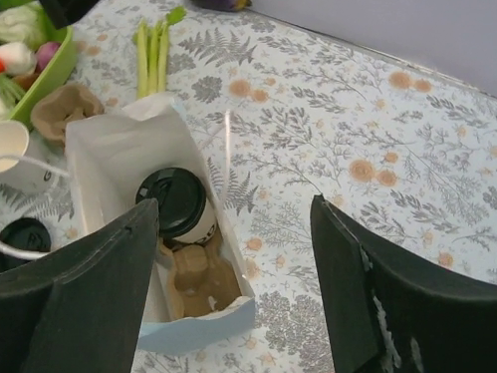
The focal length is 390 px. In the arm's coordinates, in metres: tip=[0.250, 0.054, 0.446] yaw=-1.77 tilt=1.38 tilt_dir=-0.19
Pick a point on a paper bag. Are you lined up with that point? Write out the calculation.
Paper bag: pixel (113, 150)
Where the gripper would land, going straight down: (255, 295)
Error right in the picture ≈ -0.159 m
Error up in the picture ≈ 0.166 m
Picture right, in the arm's axes = (cos(yaw), sin(yaw)) = (cos(-1.77), sin(-1.77)) = (-0.198, -0.980)
Picture up, in the arm's axes = (-sin(yaw), cos(yaw)) = (0.980, -0.198)
Move = error right * picture right + error up * picture up = -0.159 * (-0.198, -0.980) + 0.166 * (0.980, -0.198) = (0.194, 0.123) m
New position = tip + move = (0.250, 0.054) + (0.194, 0.123) = (0.444, 0.177) m
Length of the move = sqrt(0.194^2 + 0.123^2) = 0.230 m
Lined up (within 0.02 m)? 0.230 >= 0.02, so no
